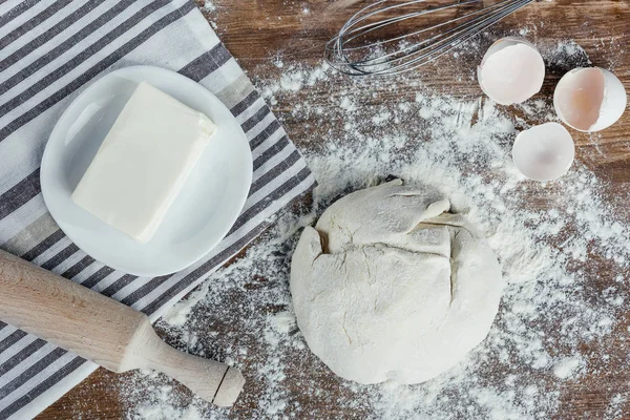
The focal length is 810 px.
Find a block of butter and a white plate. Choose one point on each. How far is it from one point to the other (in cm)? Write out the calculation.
Block of butter: pixel (144, 162), depth ≈ 52.7 cm
White plate: pixel (194, 198), depth ≈ 55.3 cm
Gap across the image ≈ 3.7 cm
Depth gap = 55.3 − 52.7 = 2.6 cm
Distance = √(gap across the image² + depth gap²) = √(3.7² + 2.6²) = 4.5 cm
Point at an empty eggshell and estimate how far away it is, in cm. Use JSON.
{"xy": [589, 99], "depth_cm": 57.3}
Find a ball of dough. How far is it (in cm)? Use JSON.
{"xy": [394, 285], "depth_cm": 53.2}
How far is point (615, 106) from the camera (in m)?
0.57
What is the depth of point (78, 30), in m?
0.56
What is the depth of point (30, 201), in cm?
55.9
